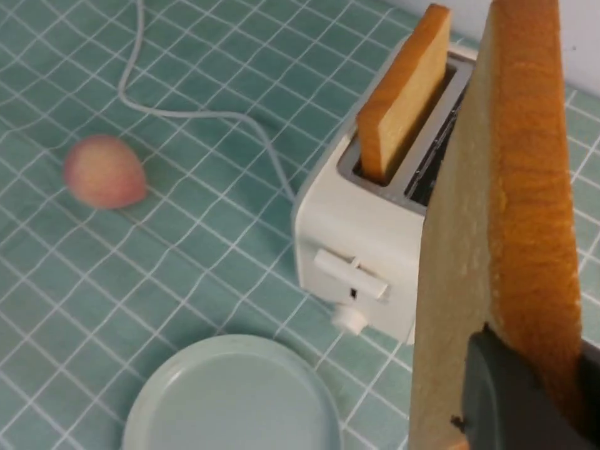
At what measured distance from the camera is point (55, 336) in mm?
553

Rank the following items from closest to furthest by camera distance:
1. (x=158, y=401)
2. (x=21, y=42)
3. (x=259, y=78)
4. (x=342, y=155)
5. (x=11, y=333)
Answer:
(x=342, y=155) < (x=158, y=401) < (x=11, y=333) < (x=259, y=78) < (x=21, y=42)

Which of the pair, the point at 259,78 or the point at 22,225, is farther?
the point at 259,78

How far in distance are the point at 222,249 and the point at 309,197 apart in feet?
0.65

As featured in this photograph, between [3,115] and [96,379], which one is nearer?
[96,379]

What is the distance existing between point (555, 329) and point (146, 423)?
1.516ft

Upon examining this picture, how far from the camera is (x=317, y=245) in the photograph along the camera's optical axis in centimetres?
41.9

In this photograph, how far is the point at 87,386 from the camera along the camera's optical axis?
52.6 cm

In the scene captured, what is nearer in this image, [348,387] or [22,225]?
[348,387]

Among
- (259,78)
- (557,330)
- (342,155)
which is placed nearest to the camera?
(557,330)

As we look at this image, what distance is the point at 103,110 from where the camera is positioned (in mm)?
690

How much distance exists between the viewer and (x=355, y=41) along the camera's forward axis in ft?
2.33

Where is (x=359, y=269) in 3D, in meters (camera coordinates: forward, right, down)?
(0.402, 0.042, 0.032)

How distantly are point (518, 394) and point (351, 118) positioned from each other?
372mm

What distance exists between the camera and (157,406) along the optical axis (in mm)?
501

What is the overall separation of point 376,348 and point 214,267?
181 millimetres

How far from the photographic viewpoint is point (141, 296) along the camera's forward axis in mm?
566

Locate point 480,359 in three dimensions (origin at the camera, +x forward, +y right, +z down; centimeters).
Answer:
(9.9, 3.2, 2.4)

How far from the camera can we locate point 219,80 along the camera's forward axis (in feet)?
2.29

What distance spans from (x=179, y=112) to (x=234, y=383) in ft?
1.09

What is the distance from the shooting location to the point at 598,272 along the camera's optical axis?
0.54m

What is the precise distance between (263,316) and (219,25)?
40.7cm

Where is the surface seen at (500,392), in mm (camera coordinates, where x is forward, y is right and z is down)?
(88, 31, 26)
